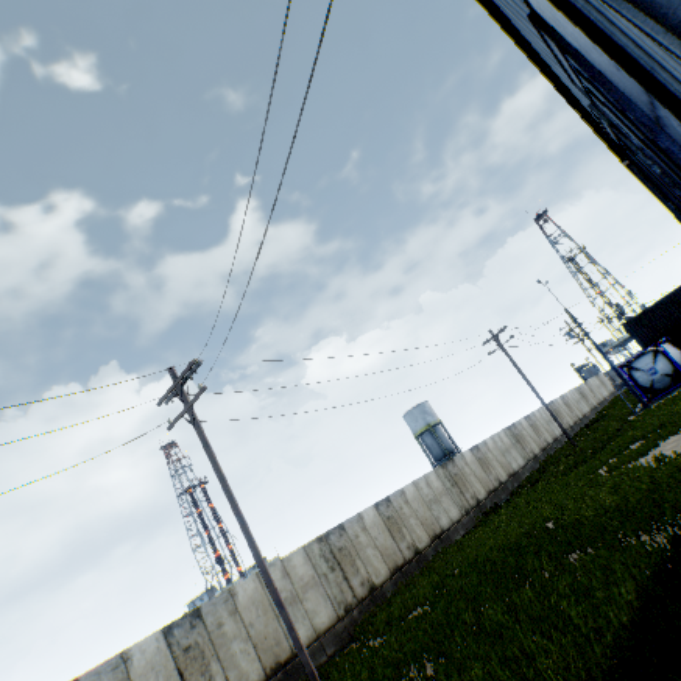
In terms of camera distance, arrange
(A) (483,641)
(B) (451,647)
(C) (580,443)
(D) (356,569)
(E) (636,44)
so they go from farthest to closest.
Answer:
(C) (580,443) → (D) (356,569) → (B) (451,647) → (A) (483,641) → (E) (636,44)

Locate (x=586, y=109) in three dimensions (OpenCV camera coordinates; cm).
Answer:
(1145, -1070, 2245)

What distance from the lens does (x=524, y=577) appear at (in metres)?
12.3

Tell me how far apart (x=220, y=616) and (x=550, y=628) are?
11.8 meters

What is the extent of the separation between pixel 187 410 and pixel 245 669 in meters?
8.26

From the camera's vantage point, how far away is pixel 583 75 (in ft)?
42.7

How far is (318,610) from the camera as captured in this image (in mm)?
18513

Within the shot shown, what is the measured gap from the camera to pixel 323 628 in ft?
59.7

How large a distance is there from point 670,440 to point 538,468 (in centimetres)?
1930

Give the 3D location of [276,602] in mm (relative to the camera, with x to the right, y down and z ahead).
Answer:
(-1590, 6629, 12926)

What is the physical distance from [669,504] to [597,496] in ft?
12.3

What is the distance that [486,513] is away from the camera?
27709 millimetres

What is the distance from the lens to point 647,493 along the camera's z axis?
1201cm

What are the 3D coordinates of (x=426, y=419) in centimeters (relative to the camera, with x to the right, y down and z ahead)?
(1150, 1045, 6611)

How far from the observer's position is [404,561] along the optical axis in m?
22.6

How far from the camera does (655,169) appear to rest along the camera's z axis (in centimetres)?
1636

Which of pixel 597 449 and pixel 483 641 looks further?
pixel 597 449

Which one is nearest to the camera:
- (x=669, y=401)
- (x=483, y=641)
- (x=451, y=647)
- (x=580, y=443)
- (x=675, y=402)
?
(x=483, y=641)

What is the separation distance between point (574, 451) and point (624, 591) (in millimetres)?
27165

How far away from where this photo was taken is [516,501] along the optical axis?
1002 inches

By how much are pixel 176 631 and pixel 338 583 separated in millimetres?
6688

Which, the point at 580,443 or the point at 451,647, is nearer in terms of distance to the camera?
the point at 451,647

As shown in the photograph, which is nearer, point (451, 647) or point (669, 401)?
point (451, 647)
